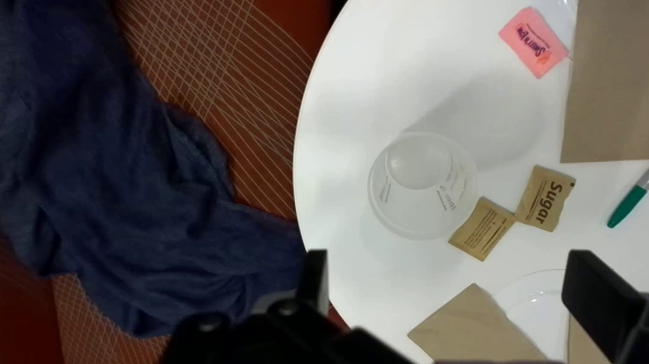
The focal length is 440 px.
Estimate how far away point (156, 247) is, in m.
0.76
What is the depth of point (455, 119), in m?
0.45
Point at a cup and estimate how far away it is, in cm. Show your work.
Position in the image: (422, 188)
Opposite edges: (385, 225), (461, 146)
Apparent span = √((461 - 385)² + (225 - 146)²) = 110 px
Physical span ≈ 11.8 cm
Depth = focal length × physical span / apparent span = 440 × 11.8 / 110 = 47.2 cm
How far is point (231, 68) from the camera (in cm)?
70.3
